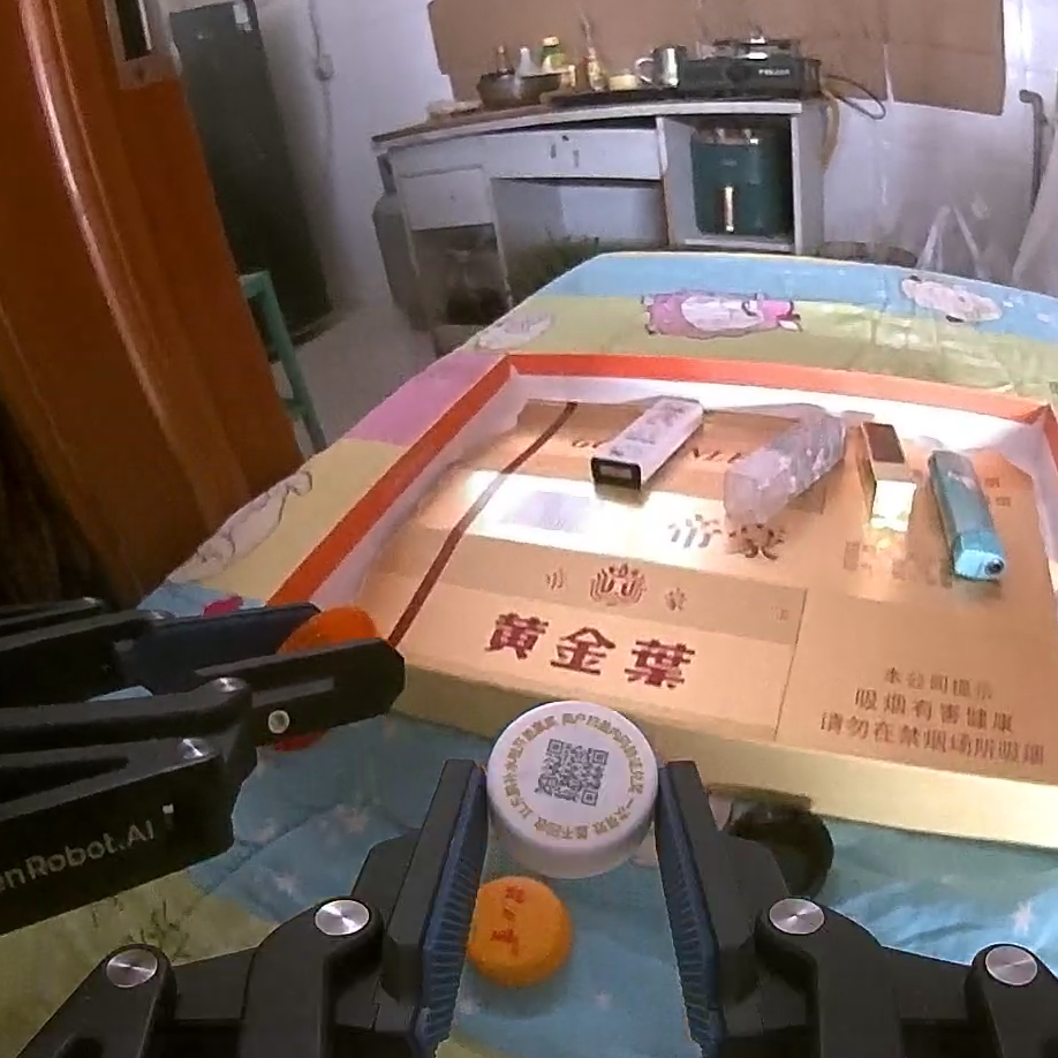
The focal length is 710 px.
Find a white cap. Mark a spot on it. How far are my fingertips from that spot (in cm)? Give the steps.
Where the fingertips would meet: pixel (582, 793), depth ≈ 12.9 cm
White cap: pixel (573, 772), depth ≈ 11.8 cm
Forward = object depth - fingertip depth = 11.8 - 12.9 = -1.1 cm
Right of the fingertips ≈ -0.2 cm
Down from the fingertips ≈ -0.7 cm
Distance = √(forward² + right² + down²) = √((-1.1)² + (-0.2)² + (-0.7)²) = 1.3 cm
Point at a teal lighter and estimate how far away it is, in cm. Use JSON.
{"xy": [976, 553], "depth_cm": 24.0}
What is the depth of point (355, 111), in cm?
214.5
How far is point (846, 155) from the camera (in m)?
1.584
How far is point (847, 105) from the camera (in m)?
1.494
